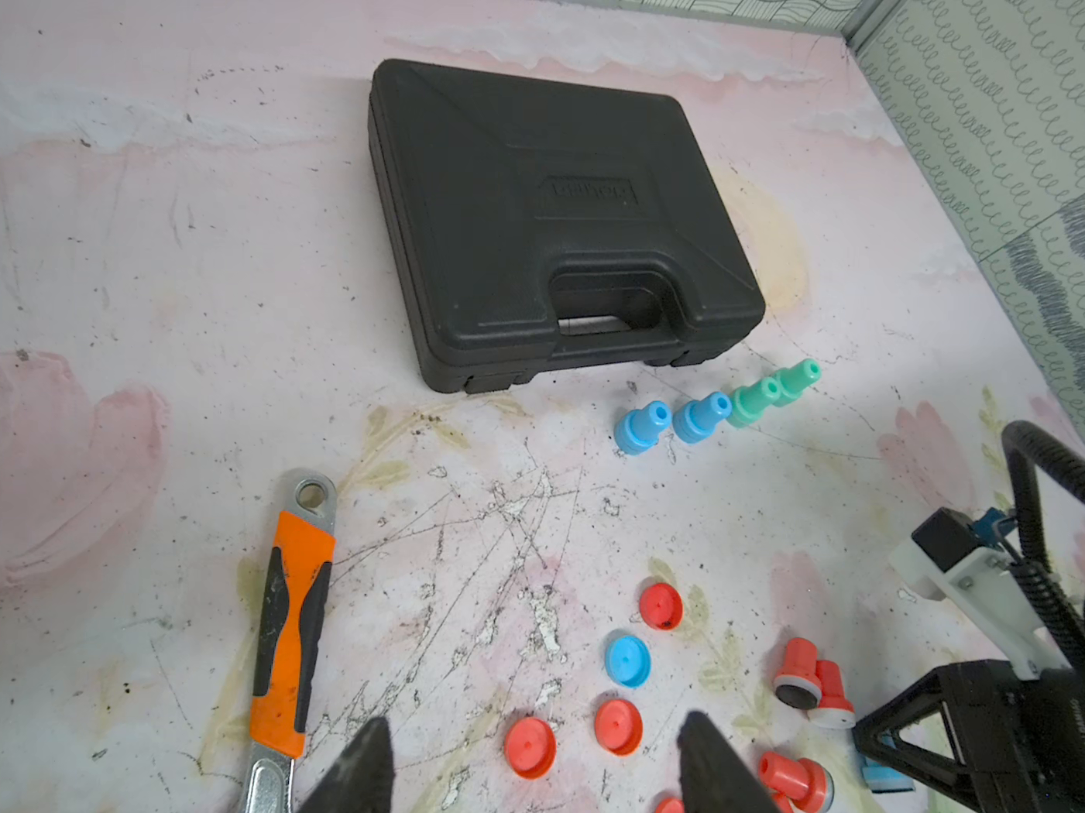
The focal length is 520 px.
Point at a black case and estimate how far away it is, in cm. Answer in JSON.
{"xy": [565, 241], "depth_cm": 30.5}
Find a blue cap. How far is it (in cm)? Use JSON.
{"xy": [627, 661], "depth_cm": 30.3}
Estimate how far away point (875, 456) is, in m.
0.437
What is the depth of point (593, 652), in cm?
30.0
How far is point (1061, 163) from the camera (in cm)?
58.8
